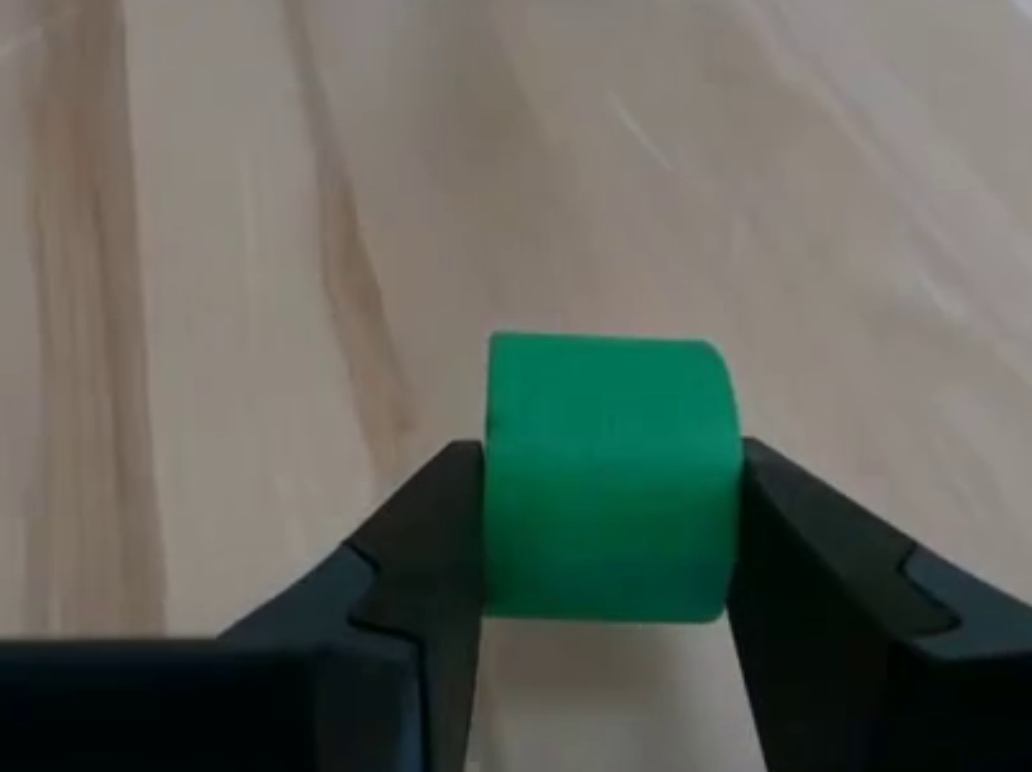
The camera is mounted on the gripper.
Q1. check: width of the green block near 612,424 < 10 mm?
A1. no

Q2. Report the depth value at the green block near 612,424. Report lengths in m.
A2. approx. 0.096 m

